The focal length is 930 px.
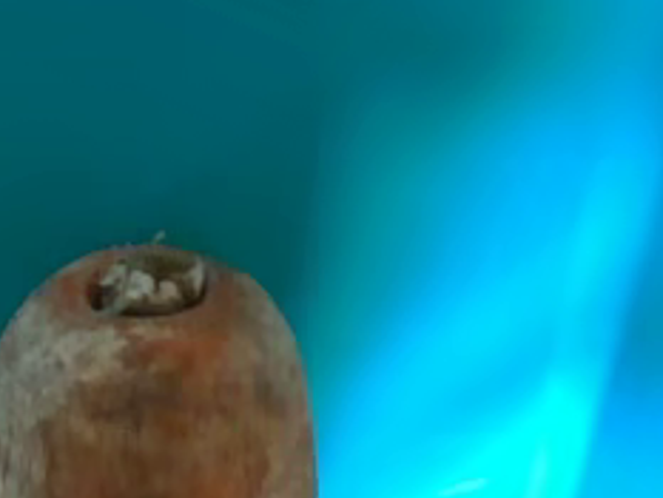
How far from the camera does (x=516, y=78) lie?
0.255ft

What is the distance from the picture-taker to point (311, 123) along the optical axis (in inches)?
3.01

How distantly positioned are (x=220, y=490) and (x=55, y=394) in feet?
0.042

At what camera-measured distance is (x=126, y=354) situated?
0.060 m

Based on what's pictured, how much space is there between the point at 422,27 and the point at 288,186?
0.053 feet

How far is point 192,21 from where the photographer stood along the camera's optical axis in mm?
71

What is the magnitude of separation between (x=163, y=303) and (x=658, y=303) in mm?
49

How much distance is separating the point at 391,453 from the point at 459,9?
45 mm

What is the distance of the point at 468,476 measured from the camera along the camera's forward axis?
0.100 meters

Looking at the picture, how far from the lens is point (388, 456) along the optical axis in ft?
0.317

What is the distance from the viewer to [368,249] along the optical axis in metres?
0.083

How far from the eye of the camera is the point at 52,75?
2.78 inches

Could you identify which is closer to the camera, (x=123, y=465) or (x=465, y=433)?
(x=123, y=465)

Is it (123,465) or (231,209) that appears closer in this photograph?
(123,465)

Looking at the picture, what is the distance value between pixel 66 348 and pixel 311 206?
2.7cm

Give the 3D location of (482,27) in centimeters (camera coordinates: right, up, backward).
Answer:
(1.1, 1.7, -7.5)

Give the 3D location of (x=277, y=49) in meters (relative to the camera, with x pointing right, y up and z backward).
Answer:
(-0.004, 0.015, -0.073)

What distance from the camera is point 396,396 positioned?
93 mm

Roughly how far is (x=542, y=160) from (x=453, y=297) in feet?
0.047

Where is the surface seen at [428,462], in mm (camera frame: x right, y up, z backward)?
(10, -22, -98)
